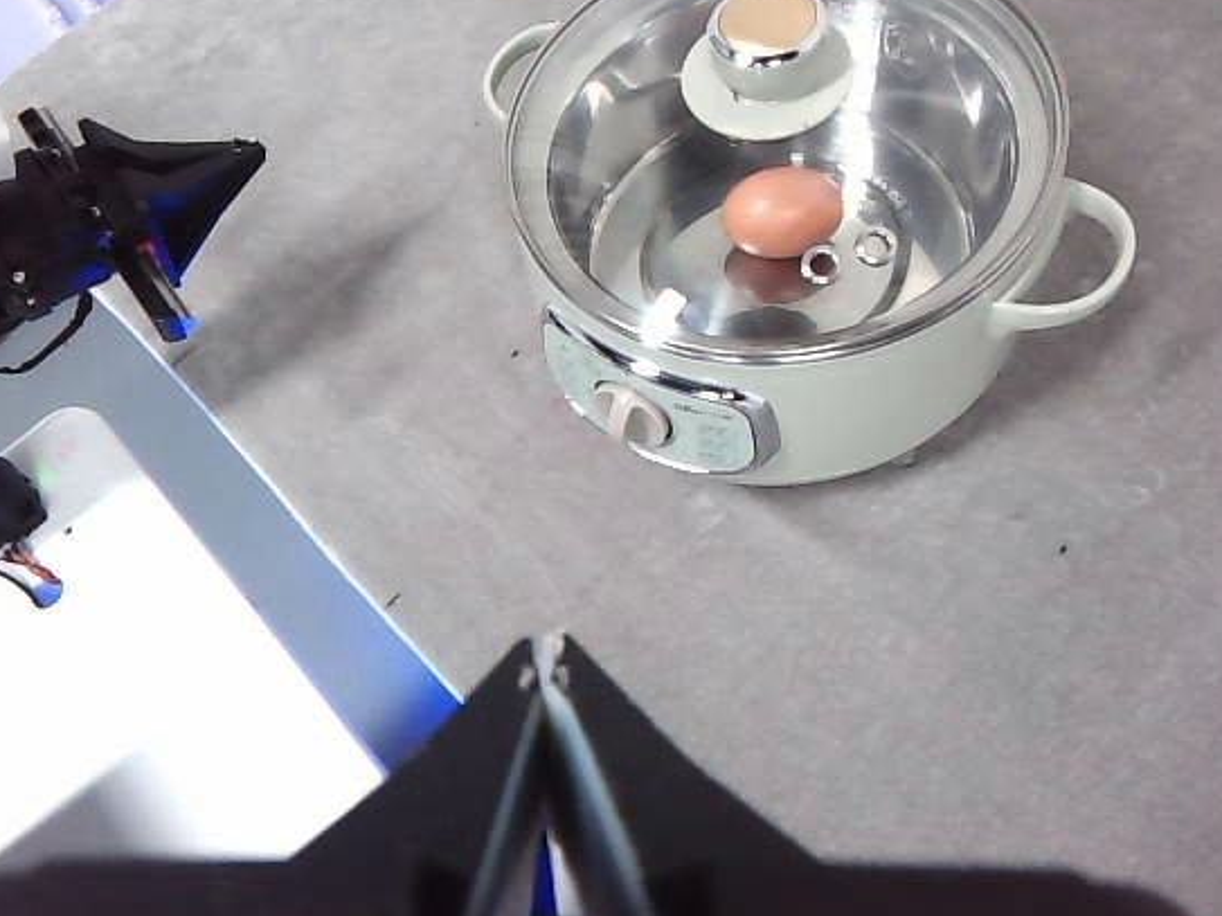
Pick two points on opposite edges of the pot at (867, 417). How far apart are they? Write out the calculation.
Real size ≈ 23.8 cm
Opposite edges: (540, 319), (1058, 77)
Apparent size = √((1058 − 540)² + (319 − 77)²) = 572 px
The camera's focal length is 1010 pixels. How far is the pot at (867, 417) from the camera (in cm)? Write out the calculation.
Depth = focal length × real size ÷ apparent size = 1010 × 23.8 ÷ 572 = 42.0 cm
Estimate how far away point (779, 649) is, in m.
0.48
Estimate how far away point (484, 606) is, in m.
0.52
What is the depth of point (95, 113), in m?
0.73
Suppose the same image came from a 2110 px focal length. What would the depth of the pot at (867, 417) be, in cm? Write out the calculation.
Depth = focal length × real size ÷ apparent size = 2110 × 23.8 ÷ 572 = 87.8 cm
